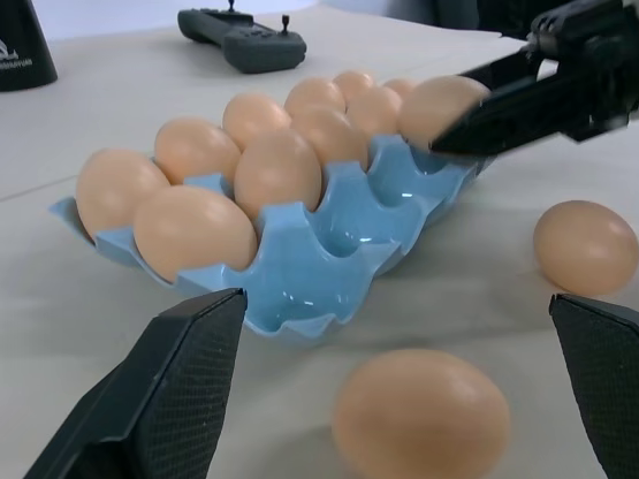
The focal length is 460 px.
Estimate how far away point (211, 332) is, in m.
0.08
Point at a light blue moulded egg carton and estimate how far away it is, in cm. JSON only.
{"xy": [318, 261], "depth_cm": 18.1}
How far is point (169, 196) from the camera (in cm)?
16.5
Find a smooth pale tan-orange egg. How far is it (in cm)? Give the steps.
Location: (420, 420)
Edge pixels: (333, 423), (509, 423)
Apparent size = 509 - 333 = 176 px
Actual size ~ 4.7 cm
Distance from the camera = focal length * actual size / apparent size = 460 * 4.7 / 176 = 12.3 cm
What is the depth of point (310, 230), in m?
0.18
